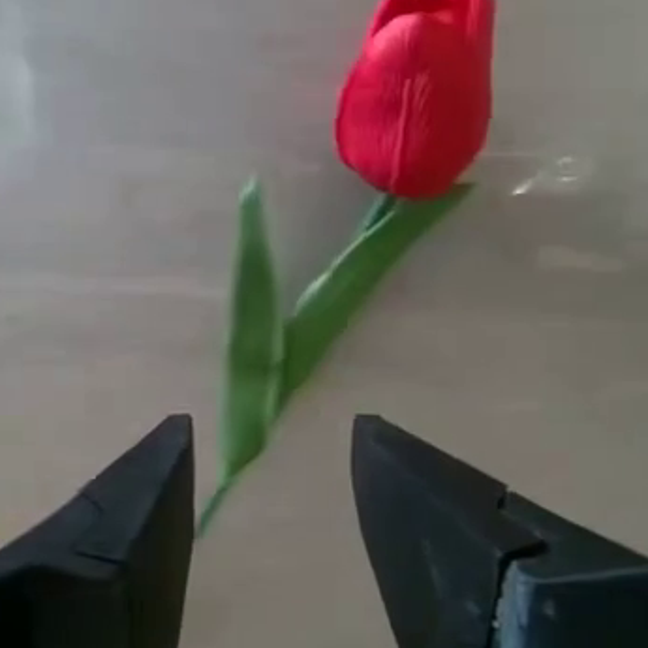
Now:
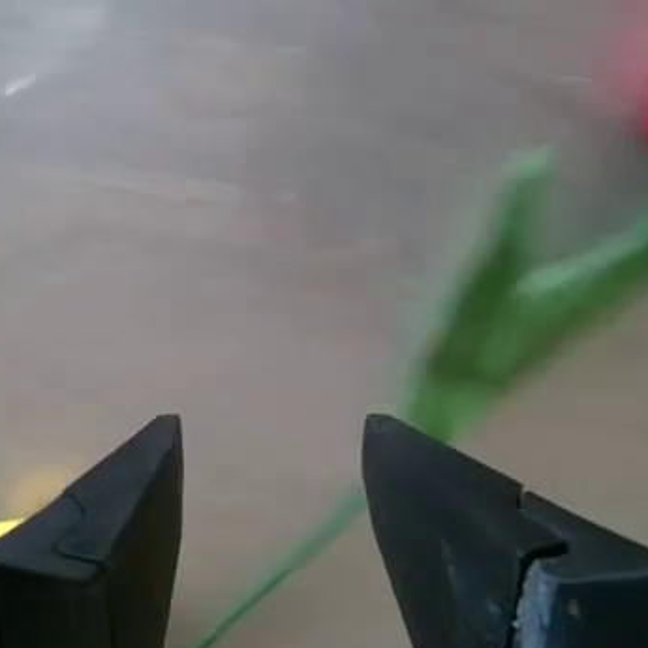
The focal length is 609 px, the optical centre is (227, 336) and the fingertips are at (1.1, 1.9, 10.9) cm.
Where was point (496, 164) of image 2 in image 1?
[237, 194]
